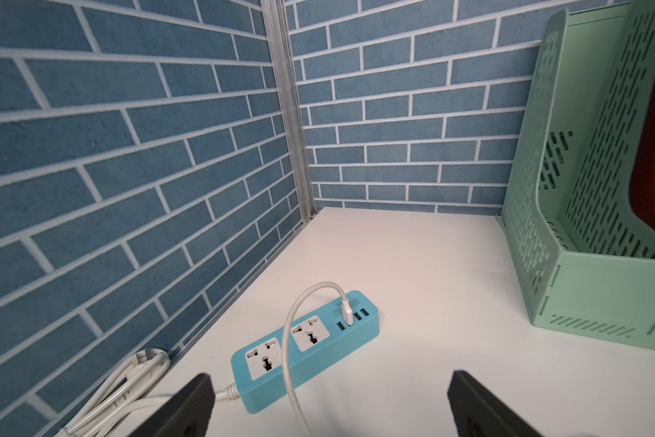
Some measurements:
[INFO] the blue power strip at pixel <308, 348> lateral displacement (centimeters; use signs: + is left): +2
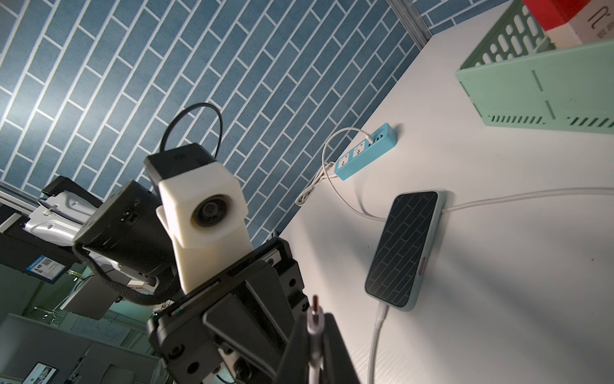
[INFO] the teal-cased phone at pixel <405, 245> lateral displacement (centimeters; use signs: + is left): -12
